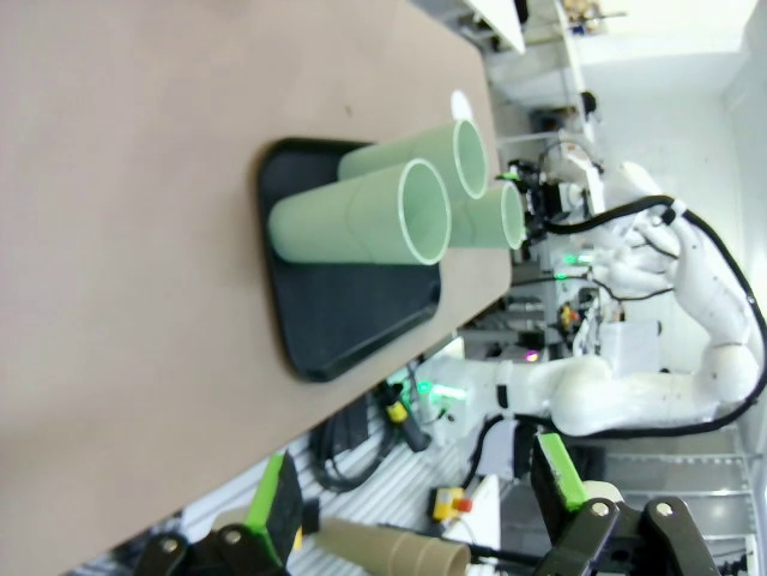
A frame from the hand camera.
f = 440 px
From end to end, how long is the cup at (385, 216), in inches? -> 6.7 in
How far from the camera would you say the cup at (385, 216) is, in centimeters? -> 32.6 cm
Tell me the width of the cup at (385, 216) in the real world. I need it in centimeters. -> 7.2 cm
